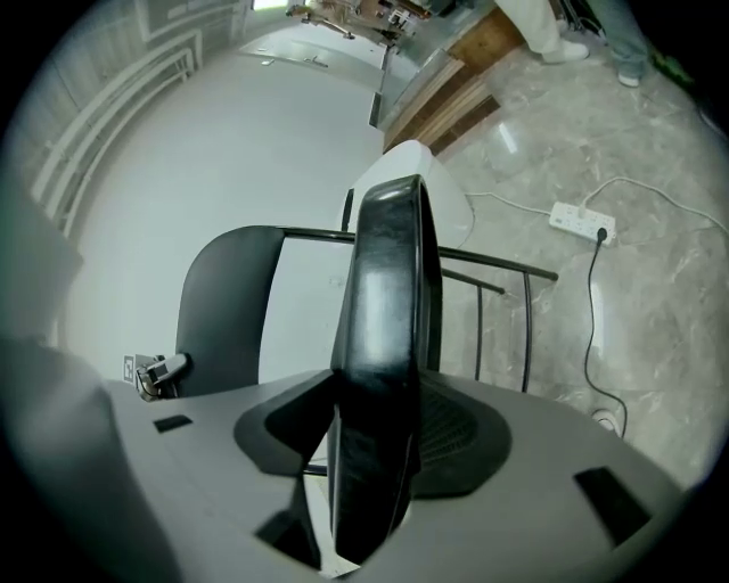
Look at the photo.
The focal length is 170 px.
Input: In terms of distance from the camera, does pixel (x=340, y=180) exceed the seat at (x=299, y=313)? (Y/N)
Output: Y
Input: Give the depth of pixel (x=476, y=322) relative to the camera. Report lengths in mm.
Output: 661
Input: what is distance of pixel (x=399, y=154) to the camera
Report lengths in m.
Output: 0.558
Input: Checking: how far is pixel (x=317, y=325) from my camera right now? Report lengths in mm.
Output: 1013
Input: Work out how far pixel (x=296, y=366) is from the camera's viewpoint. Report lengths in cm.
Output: 93.0
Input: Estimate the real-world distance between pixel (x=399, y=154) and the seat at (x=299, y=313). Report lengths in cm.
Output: 93.4
